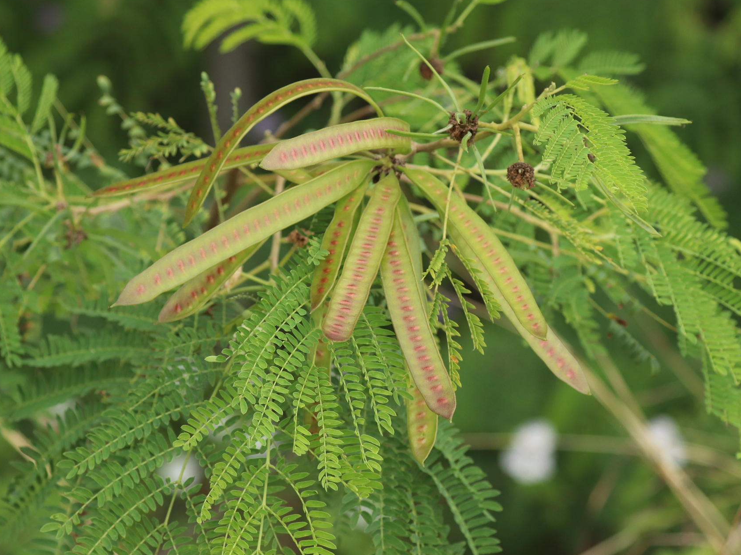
How long does the cluster of seed pods seen at (346,249) measure from end to end (m)? Tell me briefly.
Best guess, 0.217 m.
How long does the long flat legume pod seen at (245,231) measure from end to end (m)? Tell me briefly.
Best guess, 0.124 m.
From this photo, how wide is the long flat legume pod seen at (245,231) (m)? Tell me briefly.
Approximately 0.014 m.
Estimate how far the cluster of seed pods seen at (346,249) lies from the long flat legume pod seen at (245,231) in the physical scene. Answer in m. Tell me briefly.
Around 0.046 m.
